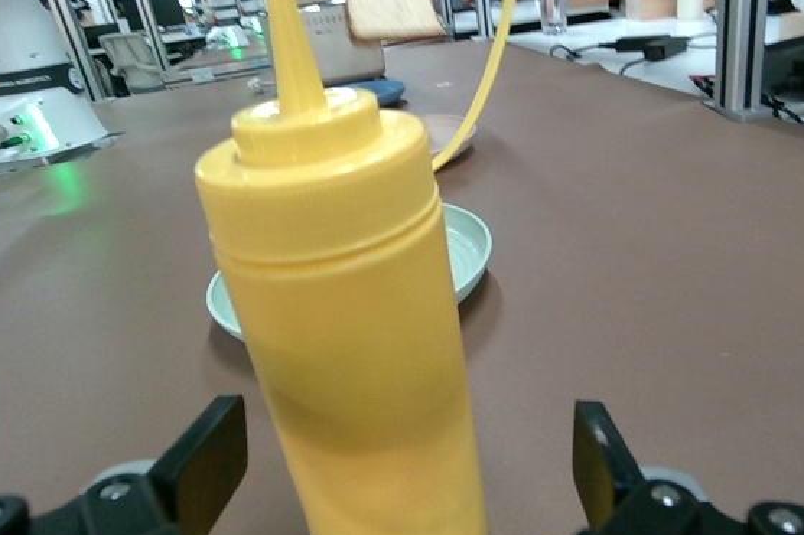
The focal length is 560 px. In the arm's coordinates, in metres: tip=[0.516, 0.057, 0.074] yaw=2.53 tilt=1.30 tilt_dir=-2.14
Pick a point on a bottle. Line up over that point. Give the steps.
Bottle: pixel (348, 338)
Where the gripper would land: (415, 413)
Error right in the image ≈ -0.008 m
Error up in the image ≈ -0.020 m (measured parallel to the ground, though from here the point appears above the landing spot)
Image right, in the arm's axes = (cos(yaw), sin(yaw)) = (cos(2.53), sin(2.53)) = (-0.819, 0.574)
Image up, in the arm's axes = (-sin(yaw), cos(yaw)) = (-0.574, -0.819)
Move = error right × image right + error up × image up = -0.008 × (-0.819, 0.574) + (-0.020) × (-0.574, -0.819) = (0.018, 0.012) m
New position = tip + move = (0.516, 0.057) + (0.018, 0.012) = (0.534, 0.069) m
Distance to move = √(0.018² + 0.012²) = 0.022 m
Lined up before moving (within 0.02 m)? 0.022 ≥ 0.02, so no
